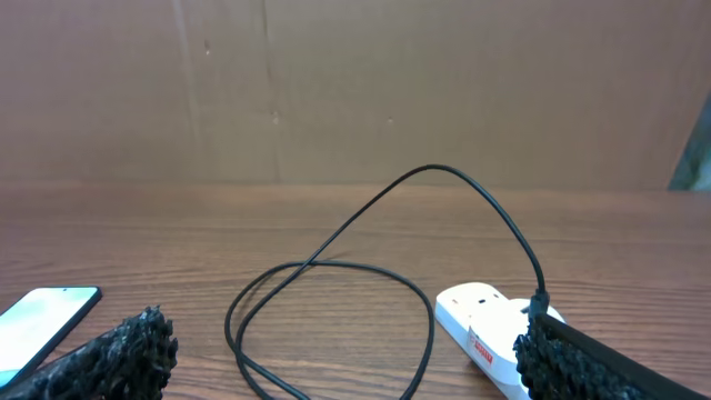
[request] In this picture, how far from the camera is the socket at (489, 335) (millimetres)? Leave out the unit.
[reply] 261
[request] Could you tell me the side and height adjustment to line the gripper up with the socket at (489, 335) (millimetres)? Leave out the unit. Count left and down as positive.
[reply] (-99, 128)
